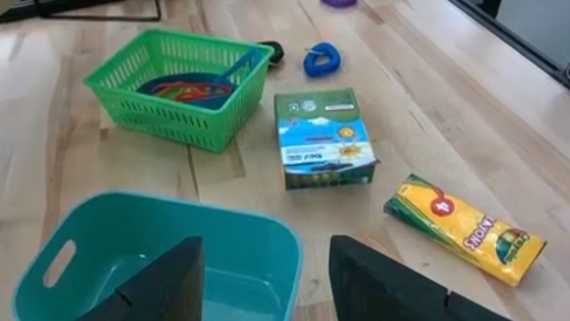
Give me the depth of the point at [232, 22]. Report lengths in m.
Estimated at 0.596 m.

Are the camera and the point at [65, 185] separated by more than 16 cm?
yes

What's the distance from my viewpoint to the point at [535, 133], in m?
Estimated at 0.409 m.

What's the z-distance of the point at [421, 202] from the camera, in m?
0.325 m.

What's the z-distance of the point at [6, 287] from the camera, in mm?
Its depth is about 297 mm.

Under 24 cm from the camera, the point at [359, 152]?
no

